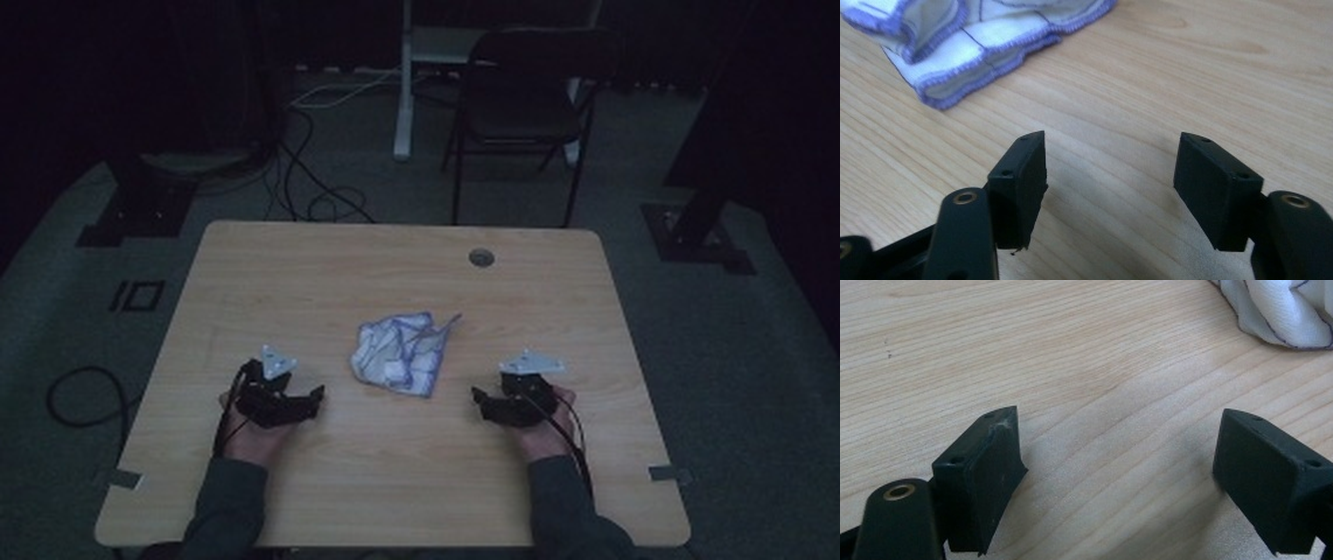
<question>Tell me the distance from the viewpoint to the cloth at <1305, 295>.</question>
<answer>11.3 centimetres.</answer>
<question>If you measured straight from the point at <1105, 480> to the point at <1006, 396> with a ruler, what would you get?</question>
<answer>5.1 centimetres.</answer>
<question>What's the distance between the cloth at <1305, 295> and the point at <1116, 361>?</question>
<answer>7.9 centimetres.</answer>
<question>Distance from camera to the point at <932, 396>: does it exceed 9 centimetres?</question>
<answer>Yes.</answer>
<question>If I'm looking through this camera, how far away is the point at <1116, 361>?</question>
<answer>12.5 centimetres.</answer>
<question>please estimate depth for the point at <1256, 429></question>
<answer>7.4 centimetres.</answer>
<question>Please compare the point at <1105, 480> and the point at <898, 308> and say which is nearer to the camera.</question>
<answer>The point at <1105, 480>.</answer>
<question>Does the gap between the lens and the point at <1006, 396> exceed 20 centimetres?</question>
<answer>No.</answer>
